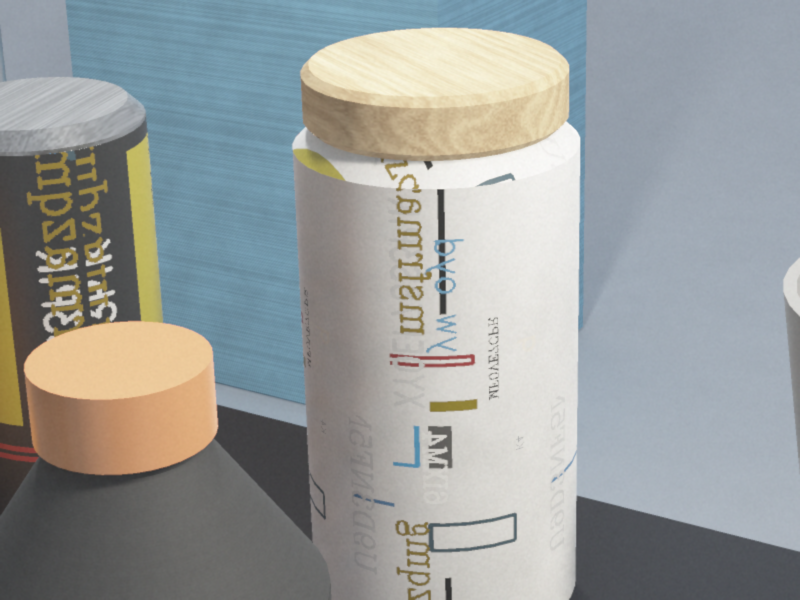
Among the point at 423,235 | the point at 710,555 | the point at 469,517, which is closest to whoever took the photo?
the point at 423,235

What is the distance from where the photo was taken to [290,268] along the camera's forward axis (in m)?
2.050

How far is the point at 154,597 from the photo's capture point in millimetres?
293

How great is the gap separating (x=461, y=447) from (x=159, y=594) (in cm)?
16.1

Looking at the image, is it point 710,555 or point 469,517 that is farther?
point 710,555

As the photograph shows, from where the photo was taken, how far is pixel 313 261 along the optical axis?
44.5cm

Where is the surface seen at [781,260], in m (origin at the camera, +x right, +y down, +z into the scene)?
(0.501, -0.052, 2.476)

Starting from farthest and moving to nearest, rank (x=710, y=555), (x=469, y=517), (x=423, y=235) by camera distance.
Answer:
(x=710, y=555), (x=469, y=517), (x=423, y=235)

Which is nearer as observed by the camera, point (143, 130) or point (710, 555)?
point (143, 130)

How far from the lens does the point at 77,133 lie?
0.445 m

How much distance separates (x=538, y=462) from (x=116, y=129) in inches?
5.09

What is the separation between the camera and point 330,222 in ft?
1.425

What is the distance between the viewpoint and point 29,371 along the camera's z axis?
0.979ft

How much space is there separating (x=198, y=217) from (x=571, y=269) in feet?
5.471

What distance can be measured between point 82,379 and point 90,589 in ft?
0.107

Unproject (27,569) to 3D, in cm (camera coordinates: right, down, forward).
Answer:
(-5.9, 4.3, 29.8)

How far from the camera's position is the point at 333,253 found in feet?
1.433

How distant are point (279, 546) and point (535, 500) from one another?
0.158m

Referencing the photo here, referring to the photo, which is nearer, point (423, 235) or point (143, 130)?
point (423, 235)

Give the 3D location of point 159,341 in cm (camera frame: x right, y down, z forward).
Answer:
(-3.9, 0.7, 30.8)

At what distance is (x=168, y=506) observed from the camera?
29.7 cm

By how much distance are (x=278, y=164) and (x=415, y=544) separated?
5.157 feet

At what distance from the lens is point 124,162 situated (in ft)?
1.490
